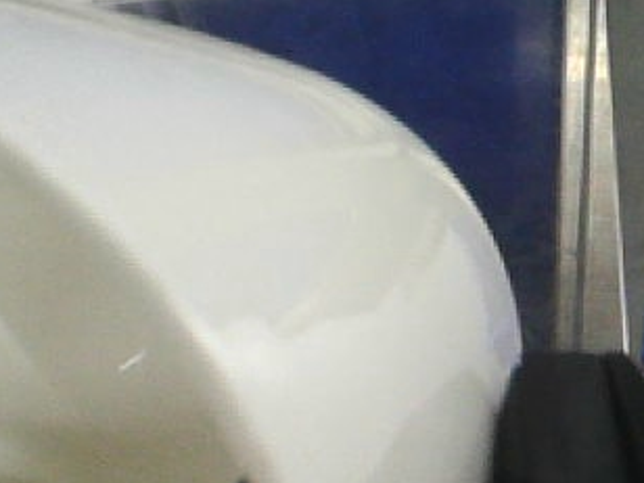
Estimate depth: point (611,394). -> 10.6 cm
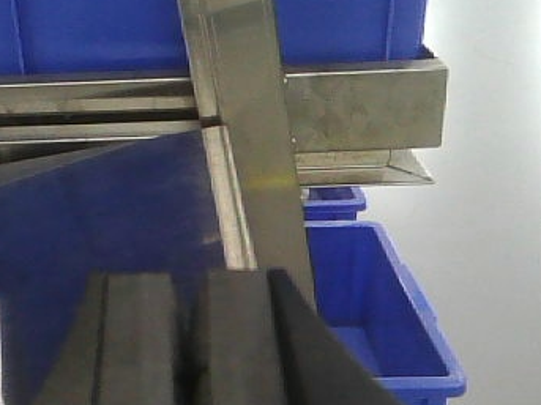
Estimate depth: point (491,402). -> 144.4 cm
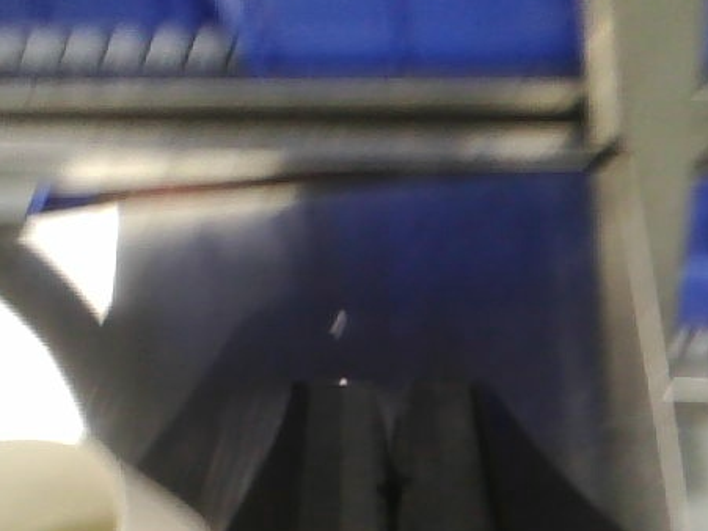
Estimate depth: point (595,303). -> 44.4 cm
